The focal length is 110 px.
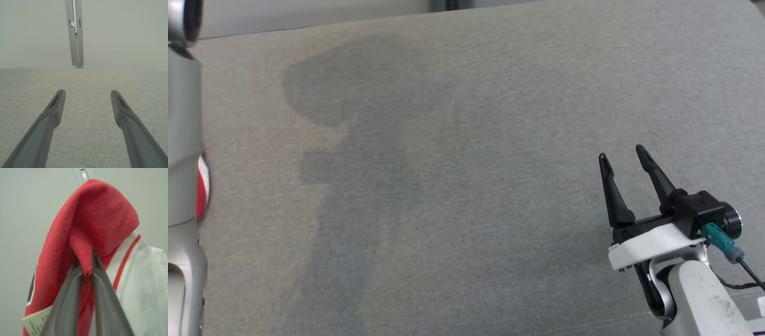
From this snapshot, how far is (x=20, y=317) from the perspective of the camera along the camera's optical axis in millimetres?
497

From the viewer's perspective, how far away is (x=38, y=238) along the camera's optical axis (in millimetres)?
493

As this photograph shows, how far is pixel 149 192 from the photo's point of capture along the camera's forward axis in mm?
542

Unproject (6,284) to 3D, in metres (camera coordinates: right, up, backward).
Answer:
(-0.334, -0.143, -0.484)

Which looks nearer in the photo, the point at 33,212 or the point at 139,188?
the point at 33,212

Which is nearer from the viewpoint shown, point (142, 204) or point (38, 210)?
point (38, 210)

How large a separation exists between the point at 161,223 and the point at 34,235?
612mm

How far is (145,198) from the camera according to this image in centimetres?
54.1

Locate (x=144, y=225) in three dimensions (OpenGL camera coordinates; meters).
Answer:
(0.293, 0.129, -0.547)

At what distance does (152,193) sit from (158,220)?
0.14 m

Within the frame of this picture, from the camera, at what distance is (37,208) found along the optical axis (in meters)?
0.49

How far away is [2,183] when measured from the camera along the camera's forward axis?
0.46 metres

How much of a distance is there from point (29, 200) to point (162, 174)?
0.65 meters

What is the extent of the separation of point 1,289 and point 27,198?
41.2 centimetres

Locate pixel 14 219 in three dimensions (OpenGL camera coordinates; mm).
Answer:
(-301, 141, -476)

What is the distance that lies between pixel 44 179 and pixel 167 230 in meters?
0.64

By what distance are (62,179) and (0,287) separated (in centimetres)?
55.0

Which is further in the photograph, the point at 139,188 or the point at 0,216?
the point at 139,188

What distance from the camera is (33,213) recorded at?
0.48 metres

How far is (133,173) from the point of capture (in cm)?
53.0

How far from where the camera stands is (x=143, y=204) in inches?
21.29
